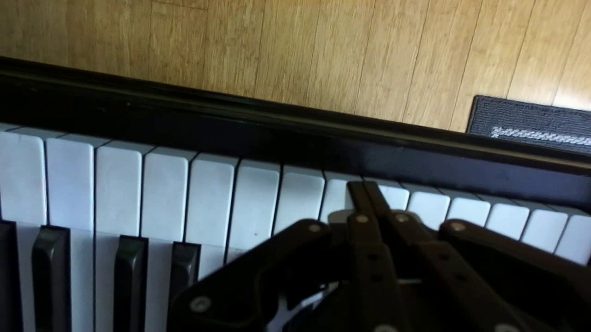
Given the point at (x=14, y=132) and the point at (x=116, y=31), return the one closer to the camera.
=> the point at (x=14, y=132)
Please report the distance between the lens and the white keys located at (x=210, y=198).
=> approximately 174 millimetres
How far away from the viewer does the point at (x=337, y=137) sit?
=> approximately 186 millimetres
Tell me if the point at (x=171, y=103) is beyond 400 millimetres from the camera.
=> no
